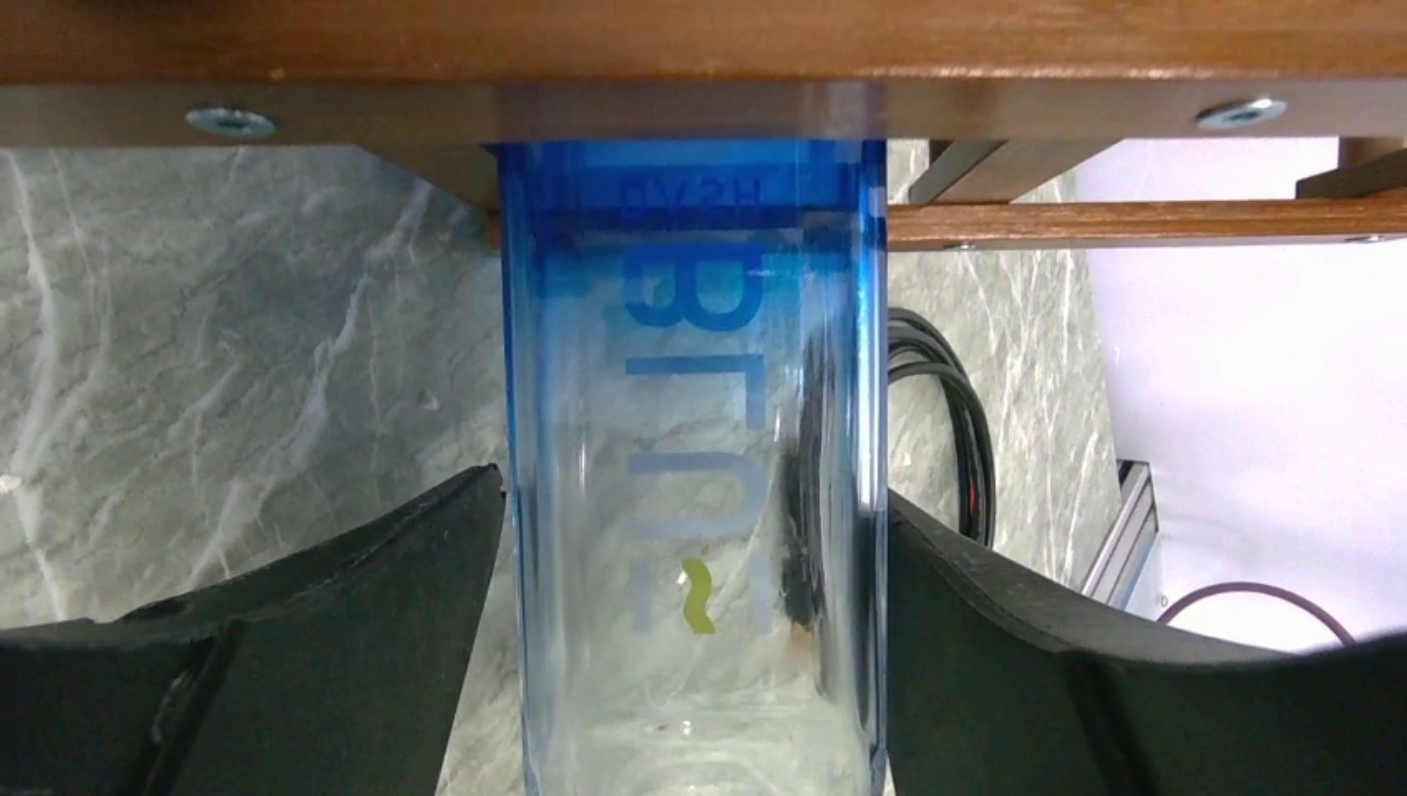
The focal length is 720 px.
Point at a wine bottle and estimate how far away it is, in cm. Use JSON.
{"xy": [697, 498], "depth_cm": 10.9}
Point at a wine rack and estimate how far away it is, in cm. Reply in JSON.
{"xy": [332, 50], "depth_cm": 6.1}
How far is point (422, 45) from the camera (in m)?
0.06
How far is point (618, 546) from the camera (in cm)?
11.0
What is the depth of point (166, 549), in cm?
13.7
